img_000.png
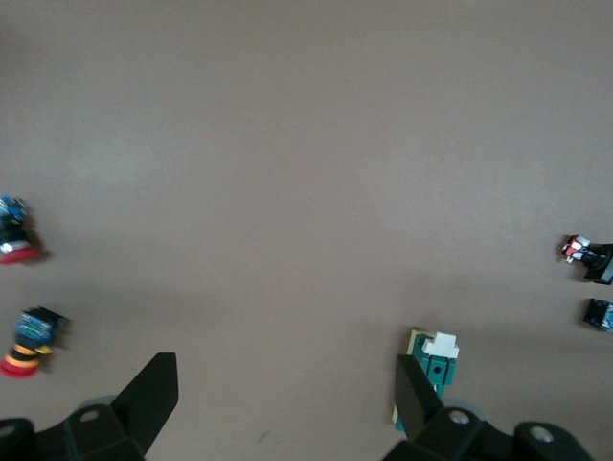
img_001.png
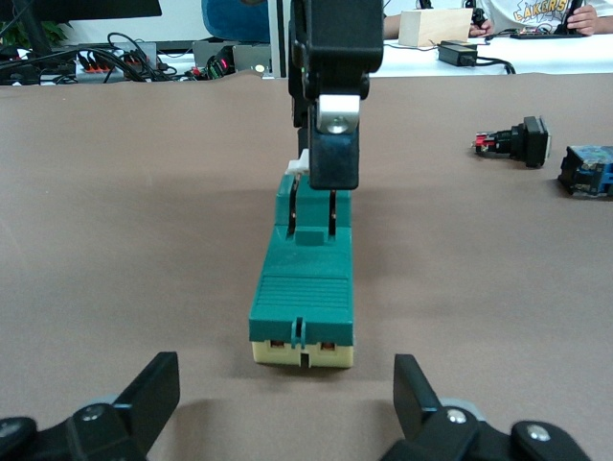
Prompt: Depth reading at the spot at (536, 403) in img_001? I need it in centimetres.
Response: 14.7 cm, roughly.

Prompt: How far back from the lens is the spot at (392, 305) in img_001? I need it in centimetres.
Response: 19.5 cm from the camera.

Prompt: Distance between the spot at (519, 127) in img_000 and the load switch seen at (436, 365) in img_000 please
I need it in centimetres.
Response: About 31.2 cm.

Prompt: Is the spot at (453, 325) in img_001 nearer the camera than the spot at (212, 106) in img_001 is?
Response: yes

